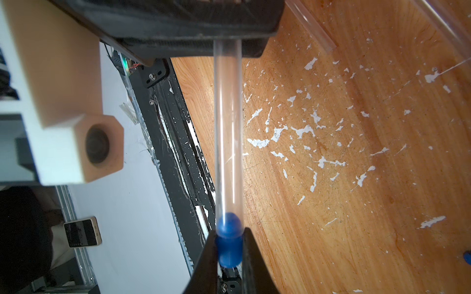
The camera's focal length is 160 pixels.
Q1. How far would my fingertips travel in a straight line to get to the small blue stopper at (x=229, y=251)?
A1. Roughly 0.6 in.

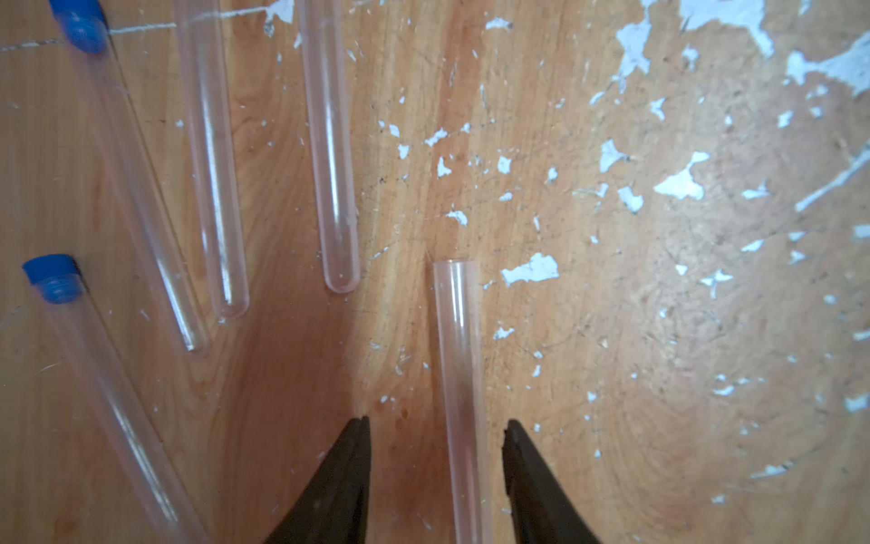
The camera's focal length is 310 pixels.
Q2. How far would my fingertips travel in a straight line to get to the open tube at (x=458, y=352)?
A2. Roughly 1.2 in.

